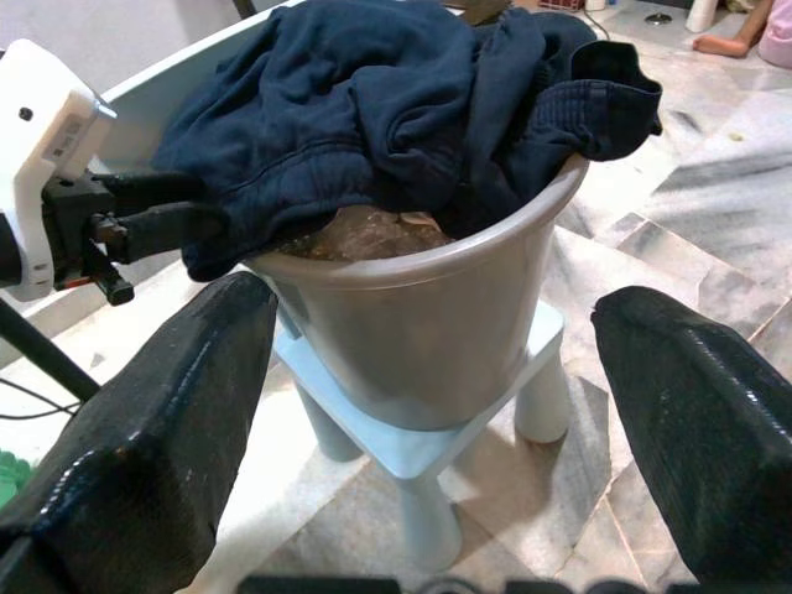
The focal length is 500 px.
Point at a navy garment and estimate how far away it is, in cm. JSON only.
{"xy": [391, 105], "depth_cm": 31.4}
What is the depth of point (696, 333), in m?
0.073
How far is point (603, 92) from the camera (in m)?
0.333
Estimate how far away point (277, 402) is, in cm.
95.7
